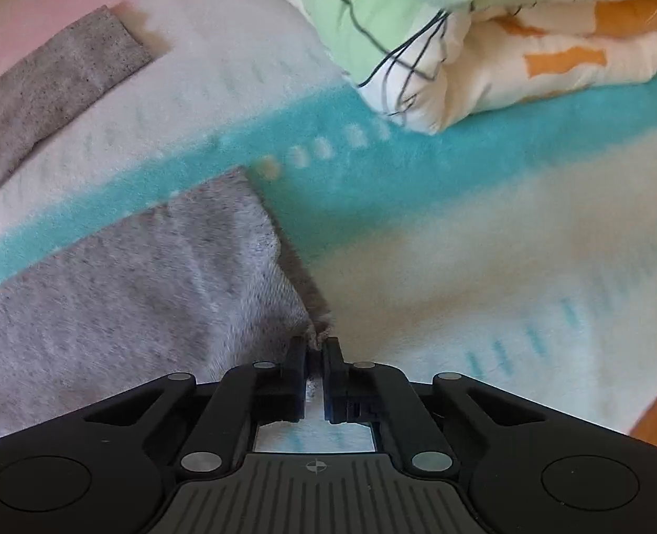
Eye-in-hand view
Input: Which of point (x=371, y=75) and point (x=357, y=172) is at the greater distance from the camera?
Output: Point (x=357, y=172)
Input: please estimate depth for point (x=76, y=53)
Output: 9.3 inches
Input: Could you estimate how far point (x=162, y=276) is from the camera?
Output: 6.9 inches
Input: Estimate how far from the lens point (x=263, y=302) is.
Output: 6.5 inches
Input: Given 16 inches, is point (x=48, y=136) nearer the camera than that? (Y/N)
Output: Y
